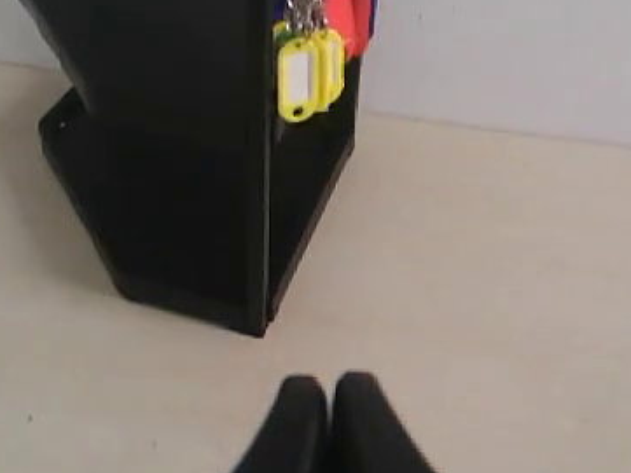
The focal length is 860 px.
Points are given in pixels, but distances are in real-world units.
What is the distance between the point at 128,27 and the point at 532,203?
1.115 ft

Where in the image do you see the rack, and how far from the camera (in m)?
[168,105], 0.453 m

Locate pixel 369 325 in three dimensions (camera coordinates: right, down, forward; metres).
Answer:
(0.036, 0.060, 0.579)

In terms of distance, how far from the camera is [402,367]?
1.823ft

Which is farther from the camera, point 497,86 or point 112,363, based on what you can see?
point 497,86

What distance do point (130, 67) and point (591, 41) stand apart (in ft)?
1.227

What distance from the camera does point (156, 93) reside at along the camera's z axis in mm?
460

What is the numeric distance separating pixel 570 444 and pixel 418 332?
4.64 inches

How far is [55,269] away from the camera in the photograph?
60.4 centimetres

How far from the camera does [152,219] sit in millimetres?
626

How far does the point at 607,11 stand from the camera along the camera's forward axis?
25.39 inches

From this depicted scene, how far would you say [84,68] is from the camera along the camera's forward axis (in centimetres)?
47.4

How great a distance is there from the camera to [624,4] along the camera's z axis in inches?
25.11

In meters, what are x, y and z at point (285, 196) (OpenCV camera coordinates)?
(-0.022, -0.030, 0.647)

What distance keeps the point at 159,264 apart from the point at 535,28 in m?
0.340

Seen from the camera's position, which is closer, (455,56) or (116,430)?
(116,430)

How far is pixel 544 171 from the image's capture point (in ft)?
2.308
